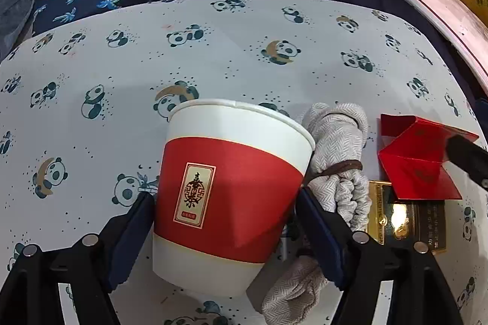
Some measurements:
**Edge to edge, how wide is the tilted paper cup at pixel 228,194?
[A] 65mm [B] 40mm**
[A] 65mm

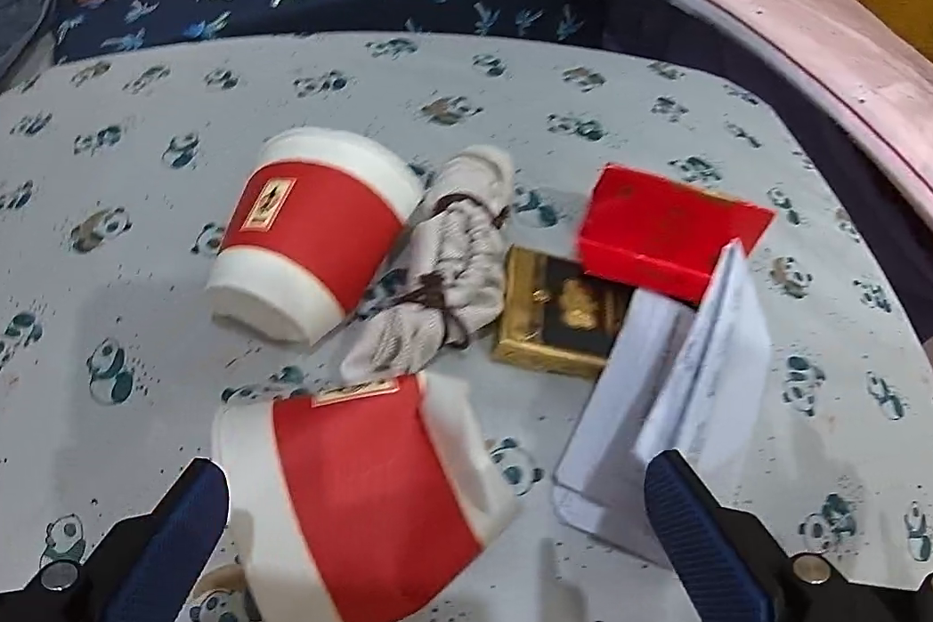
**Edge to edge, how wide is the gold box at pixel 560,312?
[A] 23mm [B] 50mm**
[B] 50mm

